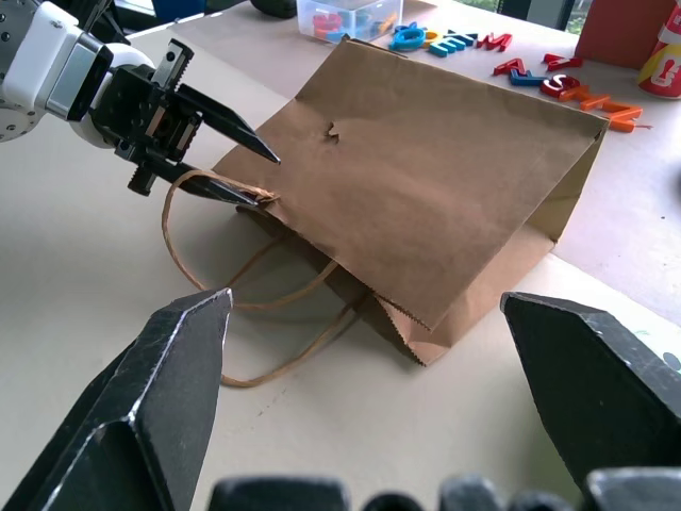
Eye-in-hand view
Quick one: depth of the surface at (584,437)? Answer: I'd say 73 millimeters.
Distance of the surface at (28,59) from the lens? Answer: The depth is 227 millimeters.
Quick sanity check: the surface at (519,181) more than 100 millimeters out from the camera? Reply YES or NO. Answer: YES.
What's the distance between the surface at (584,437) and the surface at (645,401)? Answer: The distance is about 16 millimeters.
